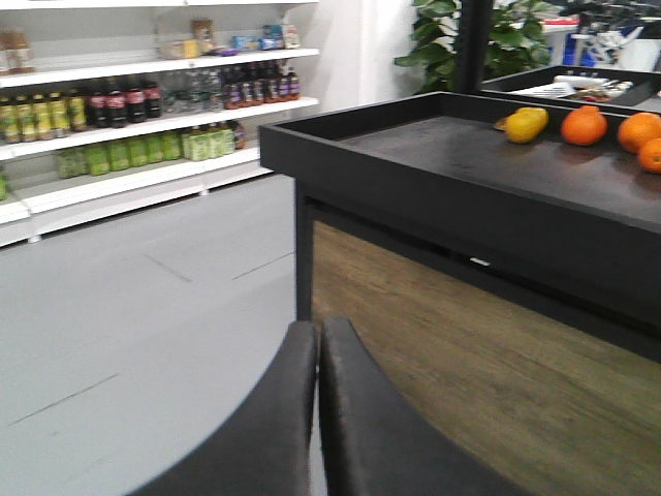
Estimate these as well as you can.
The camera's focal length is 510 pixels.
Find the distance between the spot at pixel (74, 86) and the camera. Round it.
2.7 meters
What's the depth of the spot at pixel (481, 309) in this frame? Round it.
1.0 meters
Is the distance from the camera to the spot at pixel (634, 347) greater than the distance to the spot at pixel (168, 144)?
no
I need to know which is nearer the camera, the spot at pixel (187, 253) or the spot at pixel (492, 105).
the spot at pixel (492, 105)
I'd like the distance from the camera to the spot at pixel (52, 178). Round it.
2.7 meters
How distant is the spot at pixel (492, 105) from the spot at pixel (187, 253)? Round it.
1.4 meters
